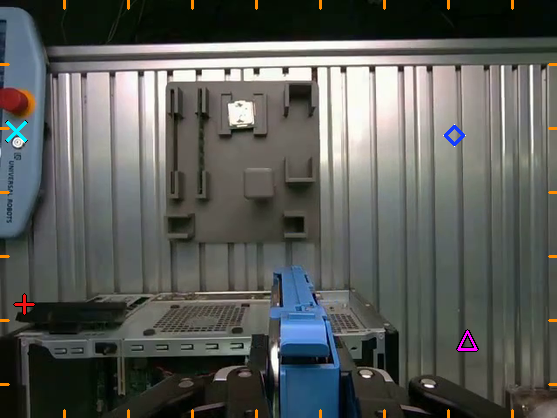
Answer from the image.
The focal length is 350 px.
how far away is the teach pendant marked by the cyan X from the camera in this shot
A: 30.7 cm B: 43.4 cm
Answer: B
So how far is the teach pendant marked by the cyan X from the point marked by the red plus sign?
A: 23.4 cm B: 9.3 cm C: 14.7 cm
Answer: A
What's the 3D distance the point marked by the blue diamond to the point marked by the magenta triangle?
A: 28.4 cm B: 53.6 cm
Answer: A
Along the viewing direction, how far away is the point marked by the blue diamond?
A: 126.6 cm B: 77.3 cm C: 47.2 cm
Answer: C
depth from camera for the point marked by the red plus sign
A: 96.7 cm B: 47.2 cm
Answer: B
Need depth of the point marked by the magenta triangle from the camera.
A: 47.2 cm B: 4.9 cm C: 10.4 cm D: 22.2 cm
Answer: A
